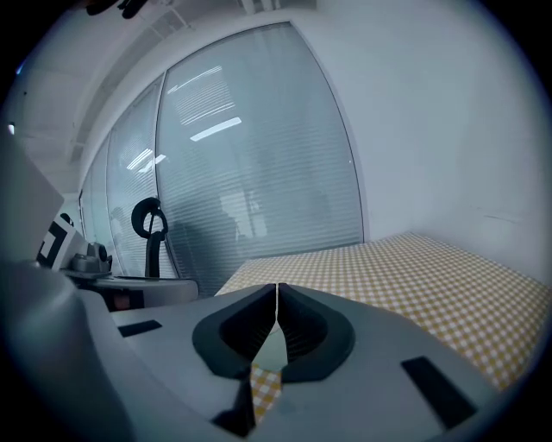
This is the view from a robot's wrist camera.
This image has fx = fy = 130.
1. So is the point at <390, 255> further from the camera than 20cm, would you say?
yes
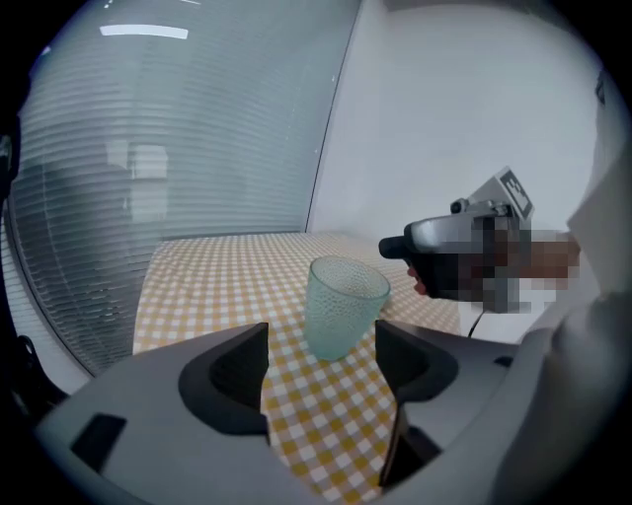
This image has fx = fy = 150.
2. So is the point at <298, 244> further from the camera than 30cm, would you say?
yes
